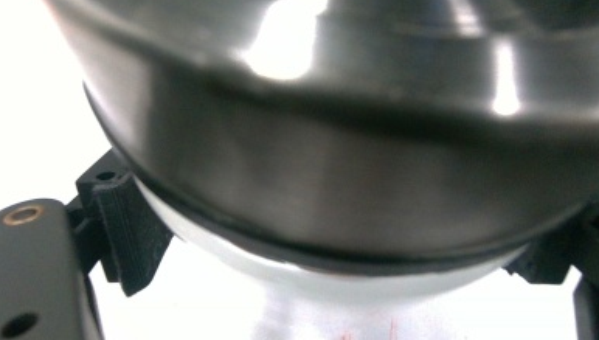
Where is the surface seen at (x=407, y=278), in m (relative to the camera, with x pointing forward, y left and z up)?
(0.064, -0.021, -0.021)

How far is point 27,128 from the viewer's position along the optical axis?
0.758 feet

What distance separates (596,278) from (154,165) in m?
0.092

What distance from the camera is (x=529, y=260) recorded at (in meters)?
0.081

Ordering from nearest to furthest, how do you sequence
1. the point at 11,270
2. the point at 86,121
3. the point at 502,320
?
1. the point at 11,270
2. the point at 502,320
3. the point at 86,121

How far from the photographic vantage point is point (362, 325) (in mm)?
170

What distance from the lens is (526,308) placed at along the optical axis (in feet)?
0.579

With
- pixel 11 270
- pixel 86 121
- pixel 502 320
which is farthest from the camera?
pixel 86 121

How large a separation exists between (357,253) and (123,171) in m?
0.057

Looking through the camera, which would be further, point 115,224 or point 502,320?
point 502,320

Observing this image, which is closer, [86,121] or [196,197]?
[196,197]

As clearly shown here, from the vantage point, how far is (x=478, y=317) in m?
0.173

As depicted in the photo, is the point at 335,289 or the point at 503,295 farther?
the point at 503,295

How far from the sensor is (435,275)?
0.214 feet

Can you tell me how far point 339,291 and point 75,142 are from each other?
23.0 cm

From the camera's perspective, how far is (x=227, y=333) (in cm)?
16.6

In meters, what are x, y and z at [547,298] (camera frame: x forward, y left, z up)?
(0.180, -0.132, -0.069)

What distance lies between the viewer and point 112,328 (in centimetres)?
16.5

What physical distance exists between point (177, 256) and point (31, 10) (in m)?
0.296

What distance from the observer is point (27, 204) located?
70 mm

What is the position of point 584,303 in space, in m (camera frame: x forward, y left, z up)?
(0.067, -0.057, -0.027)

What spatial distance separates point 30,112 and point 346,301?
27.4cm

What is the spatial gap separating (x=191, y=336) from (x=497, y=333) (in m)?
0.153
